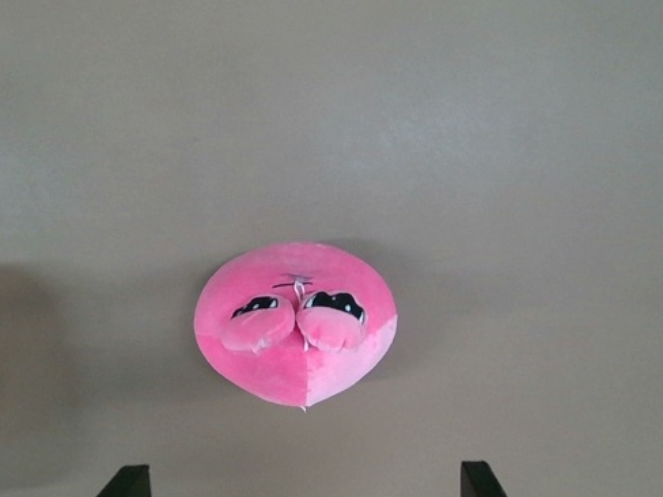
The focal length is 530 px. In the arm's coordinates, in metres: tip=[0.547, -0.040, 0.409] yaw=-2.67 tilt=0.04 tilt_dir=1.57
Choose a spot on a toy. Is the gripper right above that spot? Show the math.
Toy: at (299, 325)
Going straight down, the gripper lands at: (329, 312)
Error right in the picture ~ -0.022 m
Error up in the picture ~ -0.011 m
Picture right, in the arm's axes = (cos(yaw), sin(yaw)) = (cos(-2.67), sin(-2.67)) = (-0.891, -0.454)
Picture up, in the arm's axes = (-sin(yaw), cos(yaw)) = (0.454, -0.891)
Move = error right * picture right + error up * picture up = -0.022 * (-0.891, -0.454) + (-0.011) * (0.454, -0.891) = (0.015, 0.020) m
New position = tip + move = (0.547, -0.040) + (0.015, 0.020) = (0.562, -0.020) m
Length of the move = sqrt(0.015**2 + 0.020**2) = 0.025 m
Lined up (within 0.02 m)? 0.025 >= 0.02, so no
